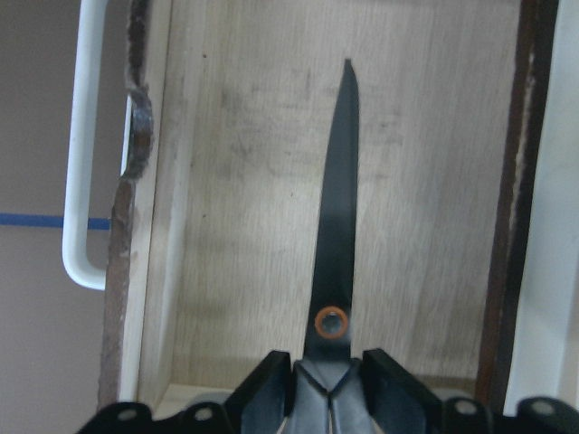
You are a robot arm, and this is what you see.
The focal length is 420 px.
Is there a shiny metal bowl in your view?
No, there is no bowl in view.
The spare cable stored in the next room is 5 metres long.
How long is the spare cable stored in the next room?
5 metres
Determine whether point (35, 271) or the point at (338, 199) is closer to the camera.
Should be the point at (338, 199).
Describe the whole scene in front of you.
You are looking down into a pale wooden drawer or box with dark brown, rough-looking edges. A long, dark, pointed blade-like object with an orange ring near its base extends up from your gripper's black and grey jaws. To the left there is a white handle and a blue line on a grey-brown surface.
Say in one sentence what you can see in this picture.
A dark, pointed, blade-like object with an orange-ringed pivot is at your gripper's jaws, over a pale wooden drawer or box.
